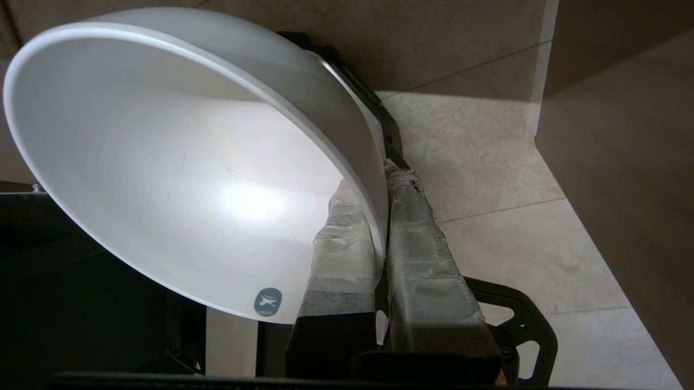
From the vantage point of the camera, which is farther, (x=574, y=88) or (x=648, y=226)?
(x=574, y=88)

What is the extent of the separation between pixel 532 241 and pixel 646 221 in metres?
0.567

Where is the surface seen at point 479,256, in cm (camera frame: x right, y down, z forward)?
(33.1, 15.4, 89.0)

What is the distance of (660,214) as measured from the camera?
28.4 centimetres

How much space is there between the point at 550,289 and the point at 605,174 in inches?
23.72

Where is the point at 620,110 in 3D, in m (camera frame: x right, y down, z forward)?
(0.281, -0.089, 0.359)

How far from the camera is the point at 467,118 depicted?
748 millimetres

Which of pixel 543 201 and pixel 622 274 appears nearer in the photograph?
pixel 622 274

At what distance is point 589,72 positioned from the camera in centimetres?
44.3

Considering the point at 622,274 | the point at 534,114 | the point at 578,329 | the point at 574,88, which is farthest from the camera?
the point at 578,329

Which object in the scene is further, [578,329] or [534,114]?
[578,329]

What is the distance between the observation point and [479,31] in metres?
0.676

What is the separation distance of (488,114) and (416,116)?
15.0 centimetres

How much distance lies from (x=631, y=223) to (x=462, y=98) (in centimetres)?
47.1

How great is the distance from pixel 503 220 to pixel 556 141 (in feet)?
1.001

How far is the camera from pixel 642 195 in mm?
311

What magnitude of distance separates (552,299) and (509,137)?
454 millimetres

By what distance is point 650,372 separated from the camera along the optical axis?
0.924 metres

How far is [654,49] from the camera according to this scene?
1.001 feet

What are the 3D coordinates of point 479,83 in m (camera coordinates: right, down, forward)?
(0.266, -0.232, 0.713)

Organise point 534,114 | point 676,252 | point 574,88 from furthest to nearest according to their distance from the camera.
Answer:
1. point 534,114
2. point 574,88
3. point 676,252

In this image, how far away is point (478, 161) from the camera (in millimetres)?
782

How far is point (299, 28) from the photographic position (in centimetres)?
76.0
